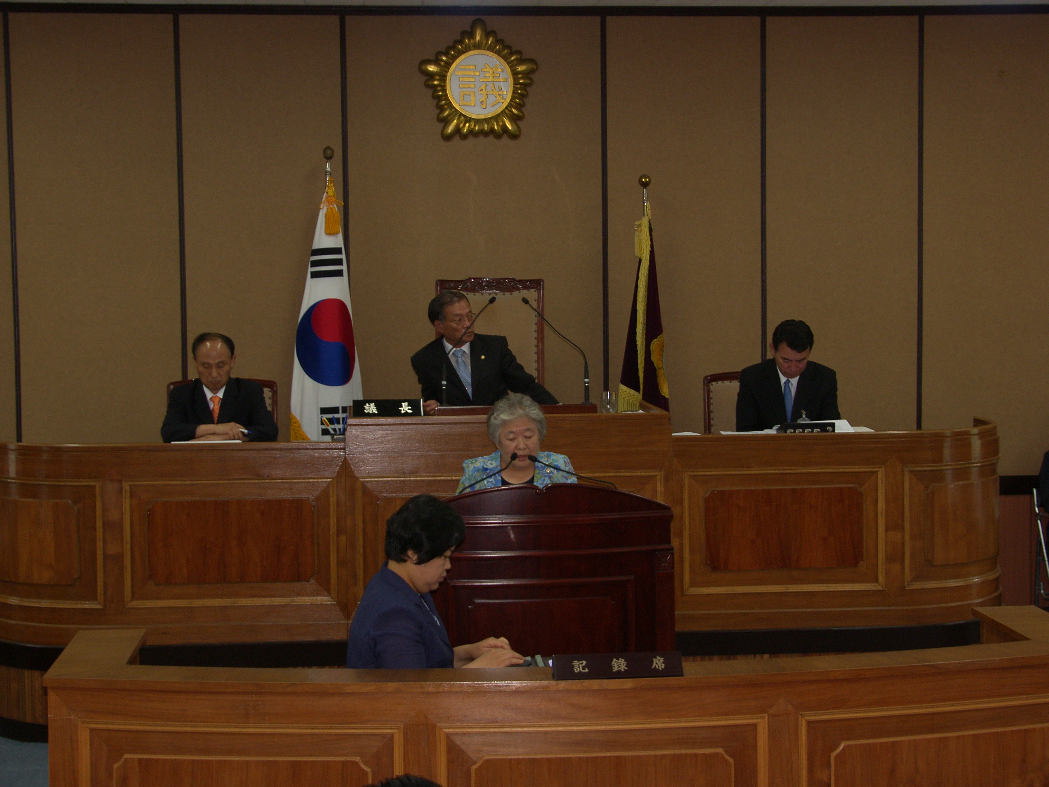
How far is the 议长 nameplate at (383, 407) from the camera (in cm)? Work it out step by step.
Opposite edges: (352, 408), (422, 407)
Physical size across the view ≈ 28.9 cm
Size in pixels = √((422 − 352)² + (408 − 407)²) = 70 px
Focal length ≈ 1970 px
Distance from the camera = focal length × physical size ÷ size in pixels = 1970 × 28.9 ÷ 70 = 813.3 cm
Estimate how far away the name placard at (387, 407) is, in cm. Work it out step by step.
Opposite edges: (352, 408), (422, 407)
Physical size across the view ≈ 29.1 cm
Size in pixels = √((422 − 352)² + (408 − 407)²) = 70 px
Distance from the camera = focal length × physical size ÷ size in pixels = 1970 × 29.1 ÷ 70 = 819.0 cm
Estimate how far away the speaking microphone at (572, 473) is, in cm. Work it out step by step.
Opposite edges: (527, 457), (617, 487)
Physical size across the view ≈ 33.0 cm
Size in pixels = √((617 − 527)² + (487 − 457)²) = 95 px
Distance from the camera = focal length × physical size ÷ size in pixels = 1970 × 33.0 ÷ 95 = 684.3 cm
